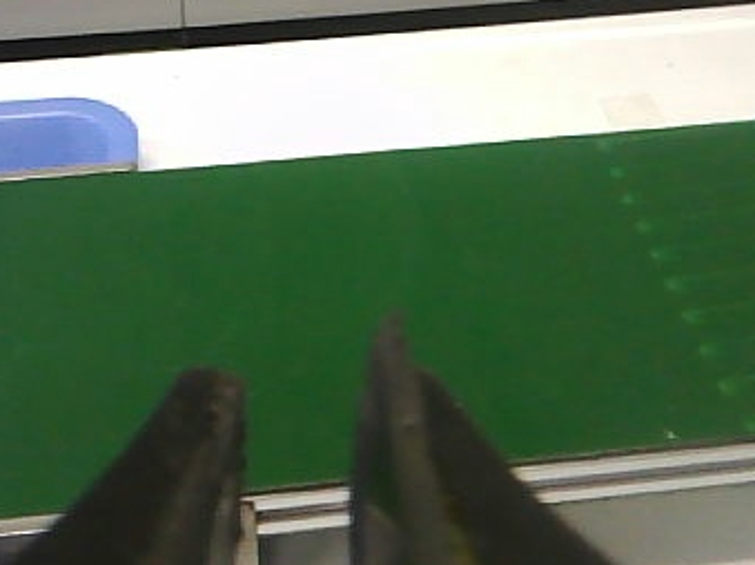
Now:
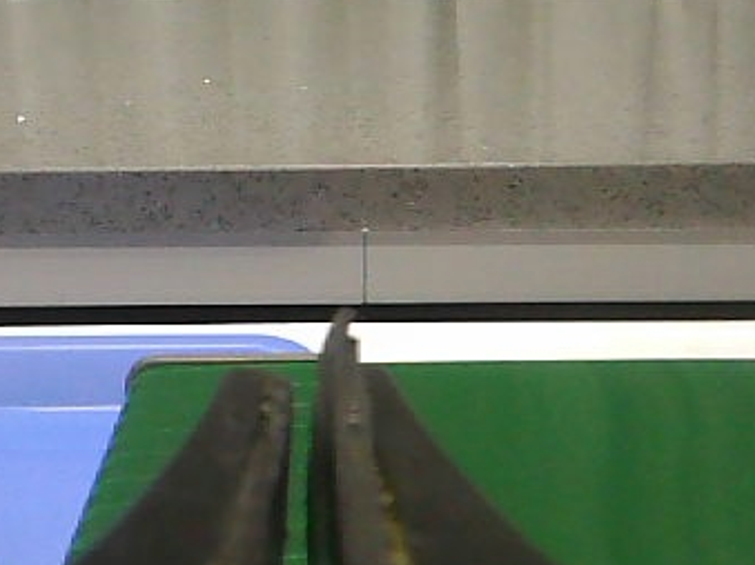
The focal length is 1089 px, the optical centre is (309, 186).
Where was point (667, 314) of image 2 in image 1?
[488, 21]
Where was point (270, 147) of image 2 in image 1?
out of view
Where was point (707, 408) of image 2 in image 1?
[508, 199]
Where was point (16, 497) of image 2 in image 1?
out of view
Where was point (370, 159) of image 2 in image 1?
out of view
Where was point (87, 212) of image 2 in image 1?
out of view
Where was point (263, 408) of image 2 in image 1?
on the gripper
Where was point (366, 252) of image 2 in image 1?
out of view
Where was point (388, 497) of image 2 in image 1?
on the gripper
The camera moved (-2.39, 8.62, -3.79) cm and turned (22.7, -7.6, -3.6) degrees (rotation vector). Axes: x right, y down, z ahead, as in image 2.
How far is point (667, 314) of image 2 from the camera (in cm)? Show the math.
In image 1: (488, 21)
Lens distortion: small
Corrected for the turn = (488, 21) rotated by (-22.7, 7.6, 3.6) degrees = (645, 479)
Shift in y = 479 − 314 = 165 px
Pixels from centre = 479 − 186 = 293 px
Depth = (focal length × move down − pixels from centre × move ahead) / shift = (1089 × 8.62 − 293 × (-3.79)) / 165 = (9387.18 − (-1110.47)) / 165 = 10497.65 / 165 = 63.6 cm
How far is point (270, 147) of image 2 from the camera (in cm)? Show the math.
In image 1: out of view, so can't triangulate
Depth by eye ≈ 64.7 cm
